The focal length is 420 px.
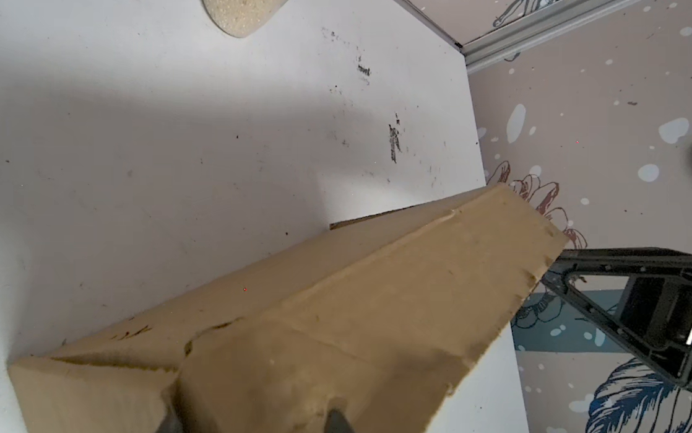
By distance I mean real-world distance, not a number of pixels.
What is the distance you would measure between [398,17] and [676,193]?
44.8 centimetres

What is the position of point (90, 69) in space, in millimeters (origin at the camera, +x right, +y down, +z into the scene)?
(-168, -91, 242)

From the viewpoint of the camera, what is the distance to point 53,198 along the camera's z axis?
213mm

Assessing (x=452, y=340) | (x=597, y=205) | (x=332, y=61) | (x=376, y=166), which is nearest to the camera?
(x=452, y=340)

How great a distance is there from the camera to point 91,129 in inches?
9.34

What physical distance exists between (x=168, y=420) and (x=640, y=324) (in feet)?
0.966

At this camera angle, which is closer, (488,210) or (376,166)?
(488,210)

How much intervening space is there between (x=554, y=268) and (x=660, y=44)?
0.599 m

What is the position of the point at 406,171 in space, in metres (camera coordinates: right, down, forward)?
(0.071, -0.055, 0.566)

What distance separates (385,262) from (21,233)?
19.3 cm

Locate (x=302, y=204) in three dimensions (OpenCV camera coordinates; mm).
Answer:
(-43, -11, 391)

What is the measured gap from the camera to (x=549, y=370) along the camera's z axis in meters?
0.776

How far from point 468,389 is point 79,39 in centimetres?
56.4

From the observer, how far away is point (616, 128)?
0.746m

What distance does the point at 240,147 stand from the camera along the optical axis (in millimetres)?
339

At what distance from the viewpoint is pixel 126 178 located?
253 millimetres

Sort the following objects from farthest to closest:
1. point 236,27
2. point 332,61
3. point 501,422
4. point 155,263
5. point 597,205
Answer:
1. point 597,205
2. point 501,422
3. point 332,61
4. point 236,27
5. point 155,263

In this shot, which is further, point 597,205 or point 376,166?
point 597,205

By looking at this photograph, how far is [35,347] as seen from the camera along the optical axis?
19.6cm

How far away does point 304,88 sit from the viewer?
1.396 ft

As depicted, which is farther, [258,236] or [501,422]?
[501,422]

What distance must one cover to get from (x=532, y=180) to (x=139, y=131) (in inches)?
27.79

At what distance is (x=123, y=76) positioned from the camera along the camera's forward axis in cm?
26.1
